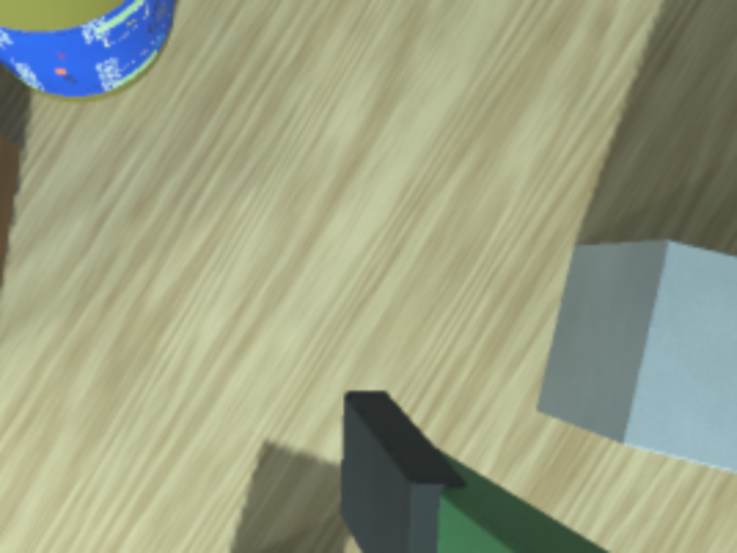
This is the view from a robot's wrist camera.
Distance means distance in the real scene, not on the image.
As the crow flies, the point at x=460, y=218 to the point at x=303, y=361 is 2.7in.
The distance from the camera to the point at x=479, y=72 is 15.3in.
The point at x=303, y=361 is at a depth of 14.9in.
In this image, the depth of the point at x=111, y=510 is roughly 14.5in.
Relative to the camera, the point at x=207, y=213 sits at a depth of 14.7in.
Relative to the camera, the point at x=460, y=218 sits at a depth of 15.2in.
From the viewpoint of this photo, the point at x=521, y=441 is 15.4in away.
The Euclidean distance from the point at x=111, y=510 to the point at x=479, y=72 measures 7.2in.
